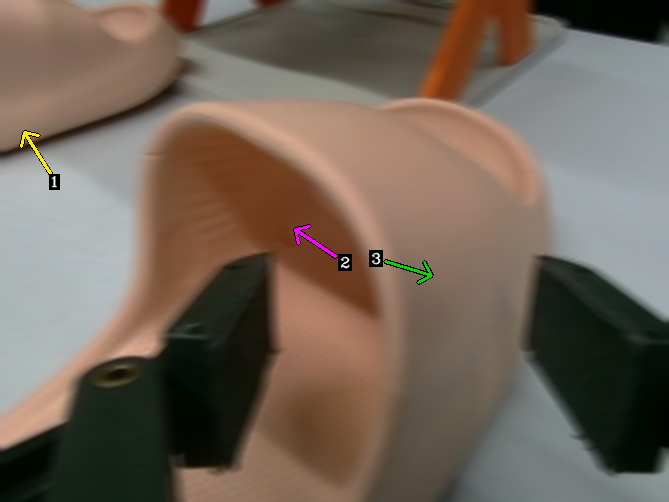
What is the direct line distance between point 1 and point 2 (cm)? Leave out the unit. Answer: 18
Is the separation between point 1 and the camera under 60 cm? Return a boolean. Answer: true
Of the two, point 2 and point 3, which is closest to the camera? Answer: point 3
